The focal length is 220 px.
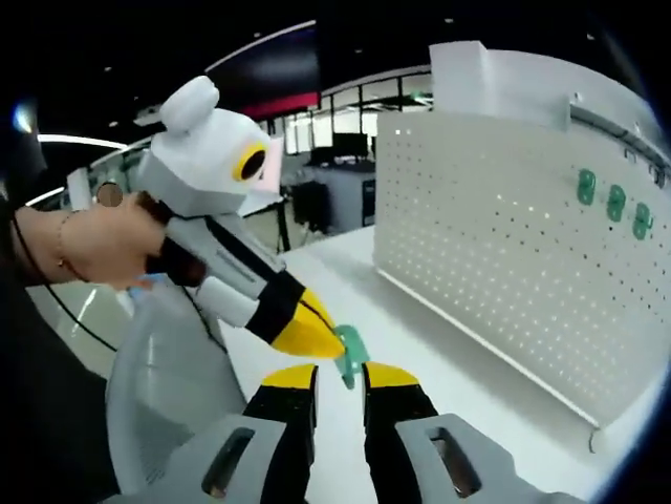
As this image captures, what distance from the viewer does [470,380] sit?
0.273m

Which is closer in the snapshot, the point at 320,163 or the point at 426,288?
the point at 426,288

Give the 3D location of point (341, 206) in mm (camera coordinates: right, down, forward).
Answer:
(21, -646, 2645)

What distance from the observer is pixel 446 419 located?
4.9cm

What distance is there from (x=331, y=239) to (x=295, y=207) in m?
2.271

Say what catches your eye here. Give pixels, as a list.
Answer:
- green hook [351,355]

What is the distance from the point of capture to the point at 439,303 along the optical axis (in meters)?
0.410

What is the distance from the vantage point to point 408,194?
397 mm

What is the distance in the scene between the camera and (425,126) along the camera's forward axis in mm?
307

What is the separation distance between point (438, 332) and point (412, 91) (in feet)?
13.223

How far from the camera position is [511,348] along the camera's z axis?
0.279 meters

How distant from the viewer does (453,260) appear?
35.5 centimetres

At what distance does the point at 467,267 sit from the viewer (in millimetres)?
333

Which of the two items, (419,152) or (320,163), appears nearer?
(419,152)

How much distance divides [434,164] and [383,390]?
1.165 ft

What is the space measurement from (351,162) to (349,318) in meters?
2.886

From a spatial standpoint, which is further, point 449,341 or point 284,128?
point 284,128

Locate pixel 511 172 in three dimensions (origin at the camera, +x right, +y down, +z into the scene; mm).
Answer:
(234, -118, 219)
